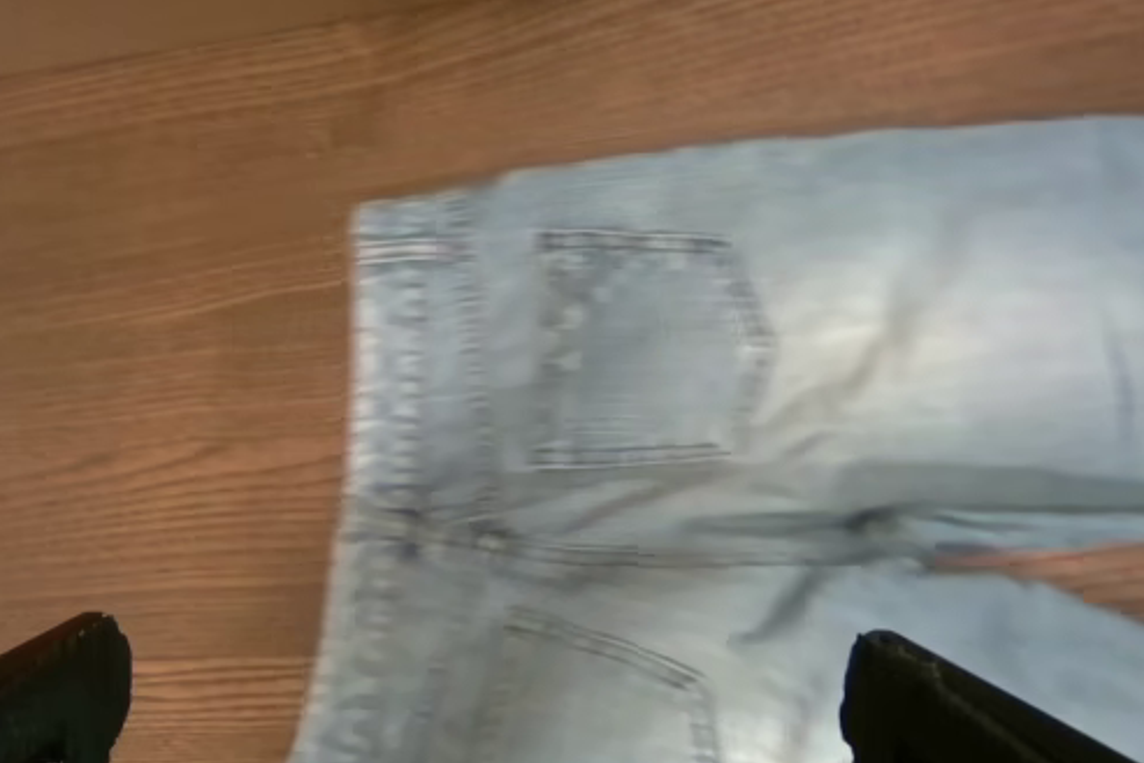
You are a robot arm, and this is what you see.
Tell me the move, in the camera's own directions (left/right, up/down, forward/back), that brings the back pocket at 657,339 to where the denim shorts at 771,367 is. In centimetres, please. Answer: right by 5.9; down by 1.6; back by 1.0
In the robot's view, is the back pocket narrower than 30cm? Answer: yes
